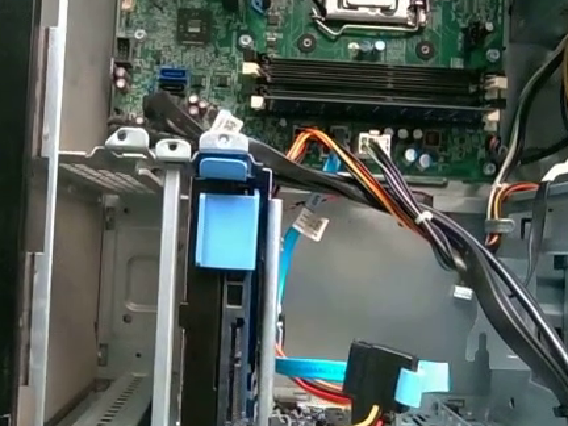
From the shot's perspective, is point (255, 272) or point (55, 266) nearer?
point (255, 272)

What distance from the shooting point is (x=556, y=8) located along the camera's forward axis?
308mm

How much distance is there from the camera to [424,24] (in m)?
0.338

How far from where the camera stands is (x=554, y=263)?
33.9 cm

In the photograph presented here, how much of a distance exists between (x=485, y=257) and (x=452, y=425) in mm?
109

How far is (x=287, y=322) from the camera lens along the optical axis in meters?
0.339

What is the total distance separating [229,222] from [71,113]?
0.119 metres

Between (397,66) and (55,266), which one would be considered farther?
(397,66)

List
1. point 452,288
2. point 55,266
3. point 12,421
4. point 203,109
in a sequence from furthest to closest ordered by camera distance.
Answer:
point 452,288 → point 203,109 → point 55,266 → point 12,421

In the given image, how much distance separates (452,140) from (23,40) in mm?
258

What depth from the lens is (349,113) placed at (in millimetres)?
319

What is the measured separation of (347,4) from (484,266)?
184 mm

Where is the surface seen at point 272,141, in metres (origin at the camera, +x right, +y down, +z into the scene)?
(-0.007, -0.044, 0.325)

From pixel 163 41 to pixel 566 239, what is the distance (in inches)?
9.95

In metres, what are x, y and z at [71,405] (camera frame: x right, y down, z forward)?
(-0.107, 0.097, 0.250)

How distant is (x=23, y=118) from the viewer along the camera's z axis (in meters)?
0.161

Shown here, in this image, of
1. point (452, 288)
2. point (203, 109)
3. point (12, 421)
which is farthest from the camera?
point (452, 288)

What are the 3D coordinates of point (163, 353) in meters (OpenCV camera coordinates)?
(-0.043, 0.050, 0.179)

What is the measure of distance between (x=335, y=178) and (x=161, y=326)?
138mm

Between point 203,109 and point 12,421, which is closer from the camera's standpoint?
point 12,421

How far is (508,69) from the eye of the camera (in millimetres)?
355

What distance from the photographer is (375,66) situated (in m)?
0.329

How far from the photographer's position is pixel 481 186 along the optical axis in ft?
1.132
